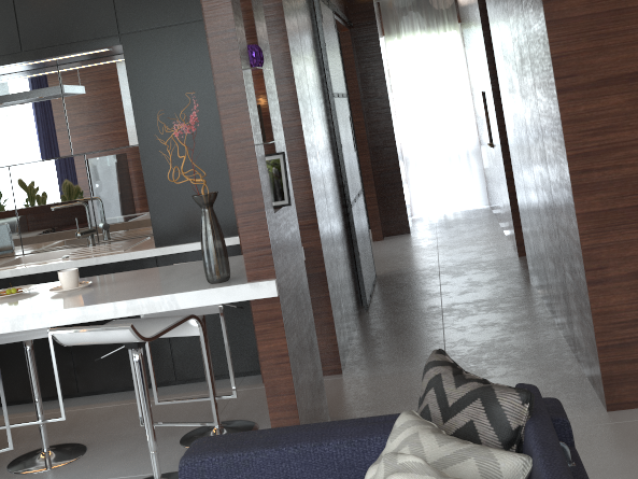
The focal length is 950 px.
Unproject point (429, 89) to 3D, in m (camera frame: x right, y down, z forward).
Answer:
(1.25, -1.69, 10.65)

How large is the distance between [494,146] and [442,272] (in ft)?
4.67

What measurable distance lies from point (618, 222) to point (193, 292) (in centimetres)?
165

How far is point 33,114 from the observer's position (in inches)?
220

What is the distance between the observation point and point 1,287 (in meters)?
5.26

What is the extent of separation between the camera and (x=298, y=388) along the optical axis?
3.65 m

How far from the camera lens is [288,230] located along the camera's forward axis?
12.9ft

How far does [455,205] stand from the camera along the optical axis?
1081 centimetres

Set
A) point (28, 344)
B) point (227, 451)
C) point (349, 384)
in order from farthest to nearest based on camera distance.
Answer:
point (349, 384) > point (28, 344) > point (227, 451)

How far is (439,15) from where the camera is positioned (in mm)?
10548

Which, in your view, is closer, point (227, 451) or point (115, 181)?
point (227, 451)

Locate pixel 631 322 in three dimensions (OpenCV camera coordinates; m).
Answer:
(1.21, 0.32, 3.78)

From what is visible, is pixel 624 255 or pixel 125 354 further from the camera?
pixel 125 354

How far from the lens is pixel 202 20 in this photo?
16.1ft

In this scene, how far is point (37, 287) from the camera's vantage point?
430 centimetres

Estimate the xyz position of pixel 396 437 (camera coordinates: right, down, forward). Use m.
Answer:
(0.17, 0.44, 2.21)

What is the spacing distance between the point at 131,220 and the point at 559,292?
258cm

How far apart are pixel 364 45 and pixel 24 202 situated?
179 inches

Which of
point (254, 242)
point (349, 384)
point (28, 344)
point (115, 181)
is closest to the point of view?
point (254, 242)

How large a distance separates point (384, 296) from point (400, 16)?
486cm

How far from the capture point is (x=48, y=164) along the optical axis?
229 inches

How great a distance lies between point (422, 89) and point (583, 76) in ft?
23.1
